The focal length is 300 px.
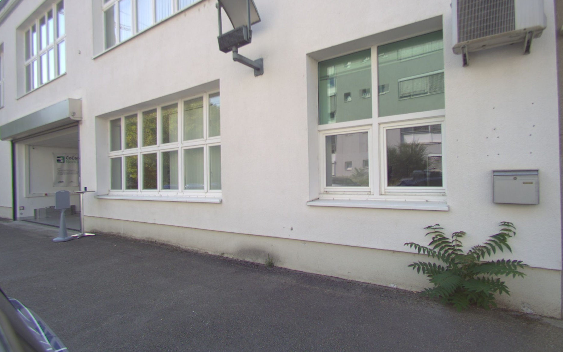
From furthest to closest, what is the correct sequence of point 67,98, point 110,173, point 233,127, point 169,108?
point 67,98 → point 110,173 → point 169,108 → point 233,127

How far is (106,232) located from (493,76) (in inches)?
334

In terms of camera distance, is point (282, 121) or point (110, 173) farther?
point (110, 173)

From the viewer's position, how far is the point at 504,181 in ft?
9.77

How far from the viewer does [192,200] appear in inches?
238

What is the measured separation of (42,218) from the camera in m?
12.7

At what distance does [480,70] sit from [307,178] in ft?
7.67

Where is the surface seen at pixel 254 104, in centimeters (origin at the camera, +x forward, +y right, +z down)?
(483, -43, -111)

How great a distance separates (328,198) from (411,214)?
1257 mm

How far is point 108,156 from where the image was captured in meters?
8.19

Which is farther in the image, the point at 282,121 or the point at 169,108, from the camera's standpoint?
the point at 169,108

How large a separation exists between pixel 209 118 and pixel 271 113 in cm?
189

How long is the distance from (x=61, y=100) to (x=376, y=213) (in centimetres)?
1007

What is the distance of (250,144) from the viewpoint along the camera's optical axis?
193 inches

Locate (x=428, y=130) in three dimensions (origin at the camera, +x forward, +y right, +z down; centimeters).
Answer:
(383, 185, -56)

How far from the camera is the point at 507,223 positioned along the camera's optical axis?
10.00 ft

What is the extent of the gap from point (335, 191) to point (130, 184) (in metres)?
7.66

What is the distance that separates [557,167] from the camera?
2833 millimetres

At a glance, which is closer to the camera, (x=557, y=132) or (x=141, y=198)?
(x=557, y=132)

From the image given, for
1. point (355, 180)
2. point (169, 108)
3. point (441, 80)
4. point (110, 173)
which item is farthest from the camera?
point (110, 173)

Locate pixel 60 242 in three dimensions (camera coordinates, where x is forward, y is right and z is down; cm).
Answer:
(696, -518, 151)

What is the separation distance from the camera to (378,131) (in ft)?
13.3

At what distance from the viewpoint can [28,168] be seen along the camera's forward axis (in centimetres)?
1244
